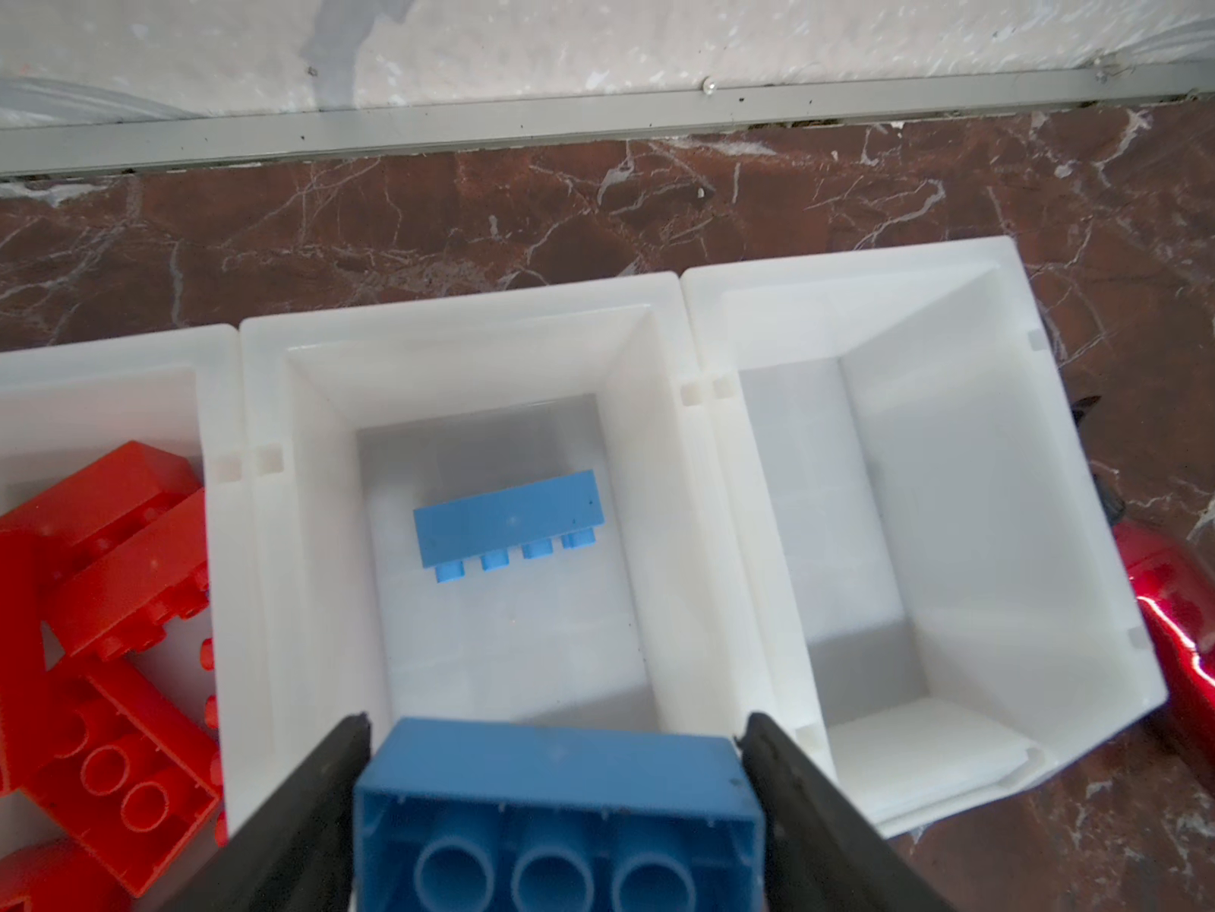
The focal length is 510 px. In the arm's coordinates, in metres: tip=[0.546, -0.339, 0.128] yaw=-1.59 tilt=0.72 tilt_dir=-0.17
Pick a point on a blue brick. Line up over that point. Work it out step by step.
Blue brick: pixel (555, 814)
Where the gripper would land: (551, 750)
Gap right in the picture: about -0.003 m
Gap up in the picture: about -0.002 m
Picture right, in the arm's axes = (cos(yaw), sin(yaw)) = (cos(-1.59), sin(-1.59)) = (-0.019, -1.000)
Picture up, in the arm's axes = (-sin(yaw), cos(yaw)) = (1.000, -0.019)
Move = gap right * picture right + gap up * picture up = -0.003 * (-0.019, -1.000) + (-0.002) * (1.000, -0.019) = (-0.002, 0.003) m
Goal = tip + move = (0.546, -0.339) + (-0.002, 0.003) = (0.544, -0.336) m
Length of the move = sqrt((-0.002)^2 + 0.003^2) = 0.004 m
Lined up before moving (within 0.02 m)? 0.004 < 0.02, so yes
